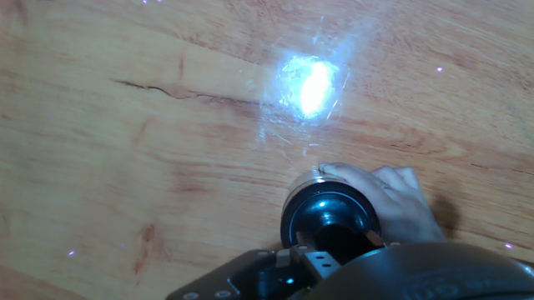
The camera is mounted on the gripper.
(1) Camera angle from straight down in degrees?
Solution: 6
